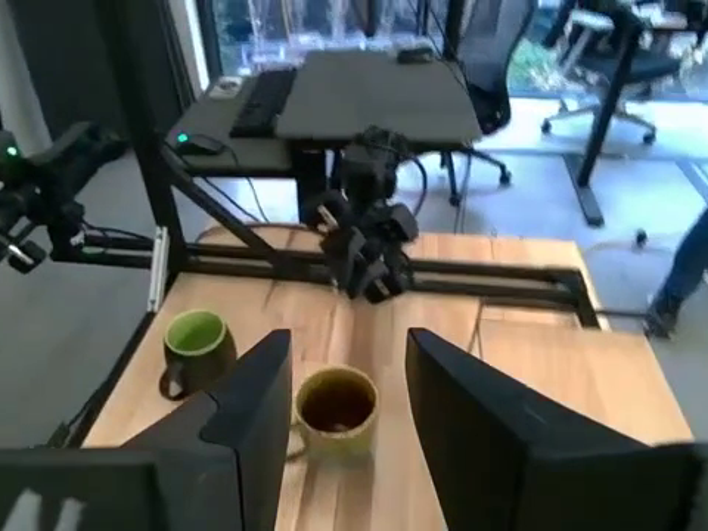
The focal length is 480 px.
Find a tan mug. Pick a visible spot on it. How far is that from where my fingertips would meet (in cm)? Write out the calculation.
Where the fingertips would meet: pixel (358, 347), depth ≈ 10.9 cm
Tan mug: pixel (338, 396), depth ≈ 62.1 cm
Forward = object depth − fingertip depth = 62.1 − 10.9 = 51.2 cm
Right of the fingertips ≈ 2.4 cm
Down from the fingertips ≈ 15.0 cm
Distance = √(forward² + right² + down²) = √(51.2² + 2.4² + 15.0²) = 53.4 cm
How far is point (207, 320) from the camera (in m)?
0.689
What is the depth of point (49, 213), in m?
0.881
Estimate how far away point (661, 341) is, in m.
1.797
